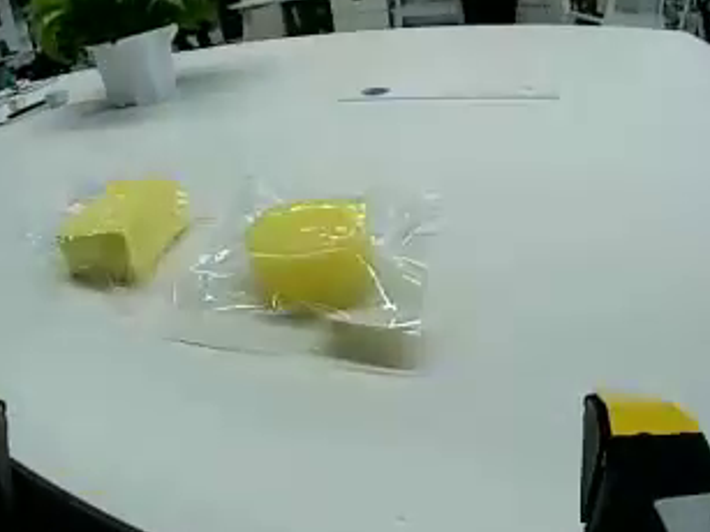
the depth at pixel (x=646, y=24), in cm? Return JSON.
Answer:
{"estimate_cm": 199.2}
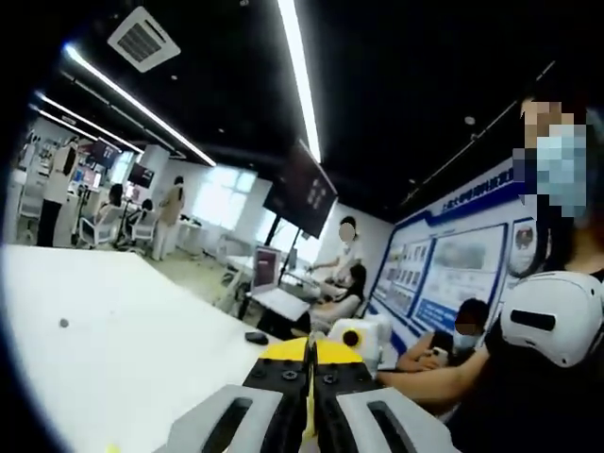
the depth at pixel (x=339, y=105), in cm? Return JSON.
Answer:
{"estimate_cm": 198.8}
